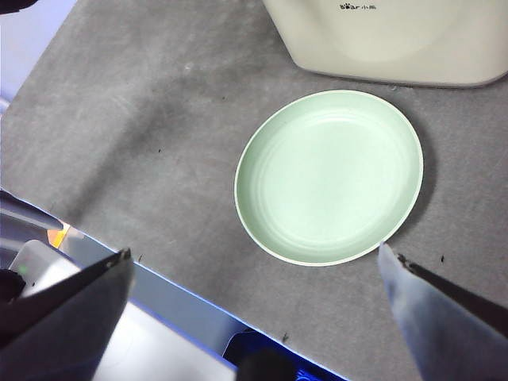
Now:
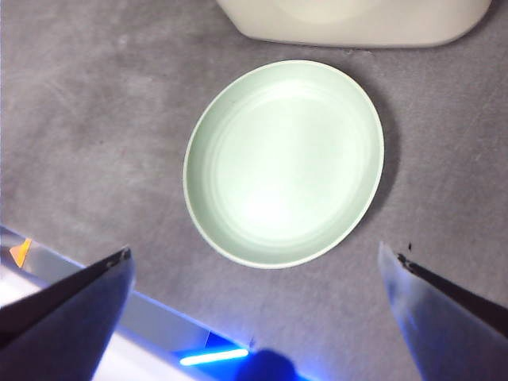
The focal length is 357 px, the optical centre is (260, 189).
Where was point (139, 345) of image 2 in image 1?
[175, 334]
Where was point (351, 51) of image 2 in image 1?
[395, 87]
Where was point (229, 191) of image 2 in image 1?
[275, 199]
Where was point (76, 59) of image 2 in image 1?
[144, 79]
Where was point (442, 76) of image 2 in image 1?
[477, 113]
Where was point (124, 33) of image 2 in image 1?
[189, 61]
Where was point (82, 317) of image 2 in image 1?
on the gripper
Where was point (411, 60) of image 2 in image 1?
[449, 98]
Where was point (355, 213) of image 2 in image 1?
[392, 223]
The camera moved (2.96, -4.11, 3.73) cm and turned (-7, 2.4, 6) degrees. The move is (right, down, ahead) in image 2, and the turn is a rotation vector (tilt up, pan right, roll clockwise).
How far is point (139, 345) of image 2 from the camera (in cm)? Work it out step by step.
Same point in image 1: (175, 334)
Lens distortion: small
Without the rotation = (175, 334) rotated by (7, -2.4, -6) degrees = (176, 295)
Disparity in y = 295 - 345 = -50 px
Pixels from centre = 295 - 189 = 106 px
Depth = (focal length × move down - pixels from centre × move ahead) / disparity = (357 × (-4.11) - 106 × 3.73) / (-50) = (-1467.27 - 395.38) / (-50) = -1862.65 / (-50) = 37.3 cm
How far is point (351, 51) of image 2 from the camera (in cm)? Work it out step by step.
Same point in image 1: (395, 87)
Lens distortion: small
Without the rotation = (395, 87) rotated by (7, -2.4, -6) degrees = (370, 26)
Disparity in y = 26 - 51 = -25 px
Pixels from centre = 26 - 189 = -163 px
Depth = (focal length × move down - pixels from centre × move ahead) / disparity = (357 × (-4.11) - (-163) × 3.73) / (-25) = (-1467.27 - (-607.99)) / (-25) = -859.28 / (-25) = 34.4 cm
